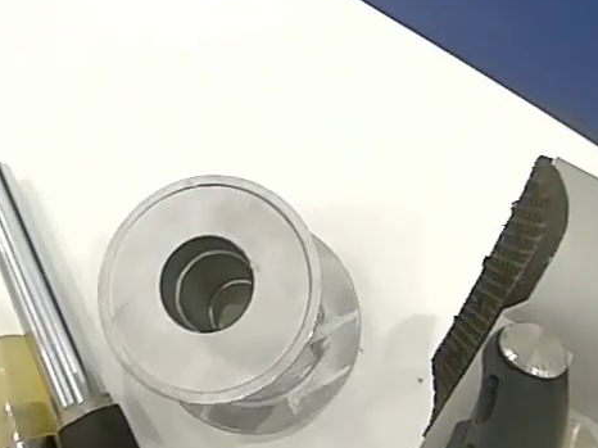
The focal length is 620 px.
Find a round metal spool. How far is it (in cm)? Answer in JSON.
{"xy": [277, 351], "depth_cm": 11.0}
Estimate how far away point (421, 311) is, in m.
0.17
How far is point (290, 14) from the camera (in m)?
0.21
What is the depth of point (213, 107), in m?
0.21
